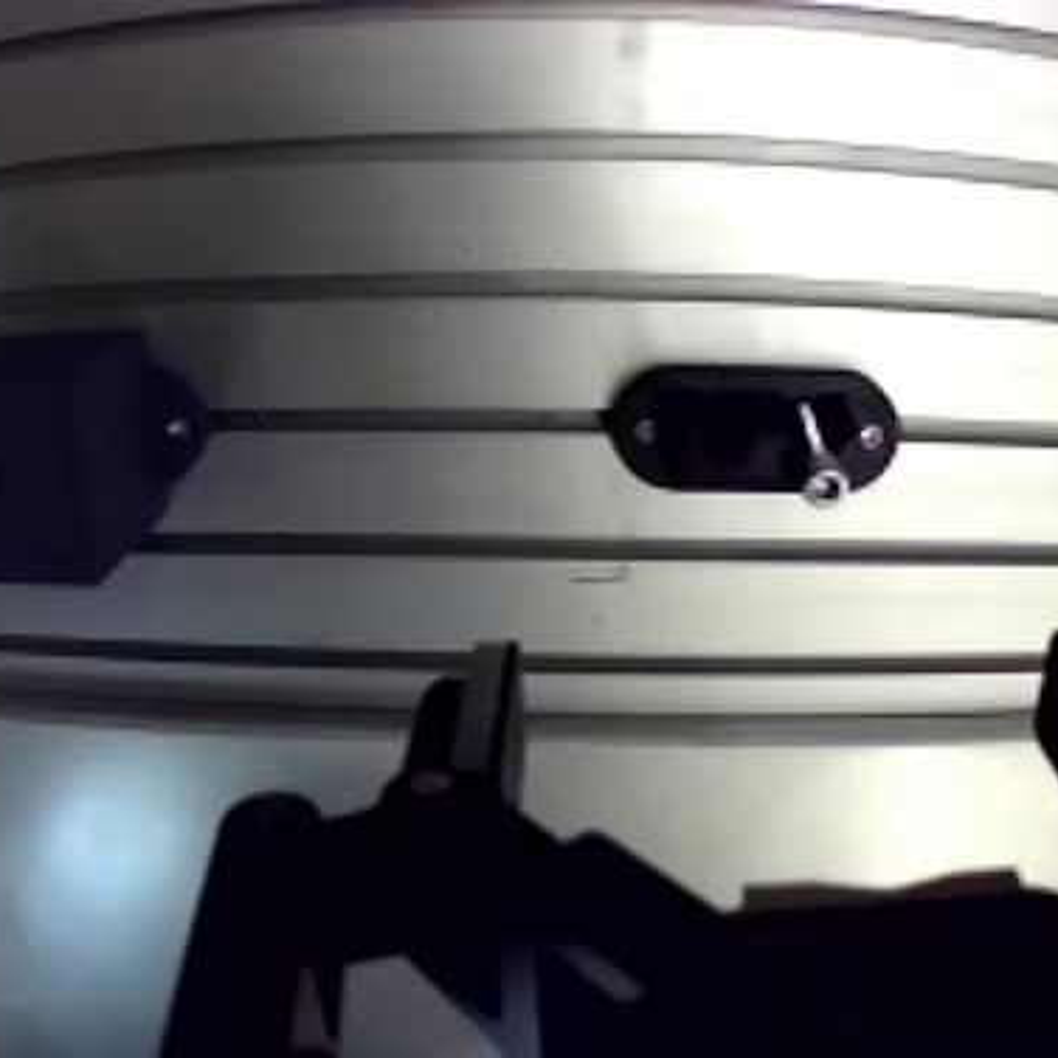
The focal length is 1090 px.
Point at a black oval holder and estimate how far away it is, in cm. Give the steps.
Location: (718, 426)
Edge pixels: (603, 426), (901, 437)
Apparent size = sqrt((901 - 603)^2 + (437 - 426)^2) = 298 px
Real size: about 10.8 cm
Depth = focal length * real size / apparent size = 1090 * 10.8 / 298 = 39.5 cm
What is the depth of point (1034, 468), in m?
0.40
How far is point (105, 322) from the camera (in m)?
0.37
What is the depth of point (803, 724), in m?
0.44
